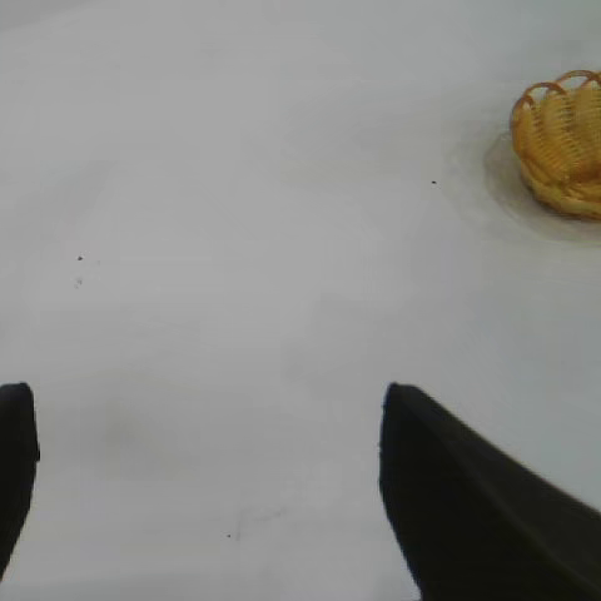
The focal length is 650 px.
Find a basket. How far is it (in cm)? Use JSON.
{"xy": [555, 122], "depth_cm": 45.2}
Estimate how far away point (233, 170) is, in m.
0.480
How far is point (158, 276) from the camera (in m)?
0.426
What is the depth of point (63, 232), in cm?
45.1
